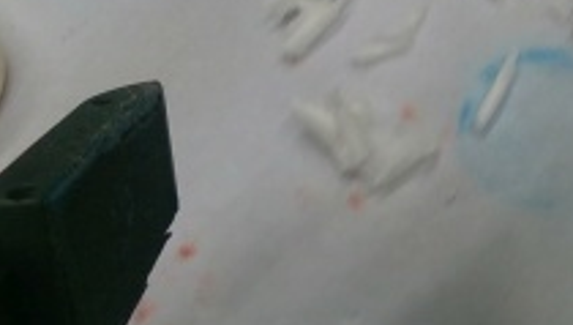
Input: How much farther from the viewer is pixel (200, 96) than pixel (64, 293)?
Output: Approx. 11.0 centimeters.
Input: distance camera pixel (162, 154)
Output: Approx. 10.5 centimeters.
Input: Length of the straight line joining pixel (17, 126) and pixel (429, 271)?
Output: Approx. 14.2 centimeters.
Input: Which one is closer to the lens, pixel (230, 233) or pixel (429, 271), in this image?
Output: Pixel (429, 271).
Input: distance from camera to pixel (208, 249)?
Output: Approx. 15.6 centimeters.
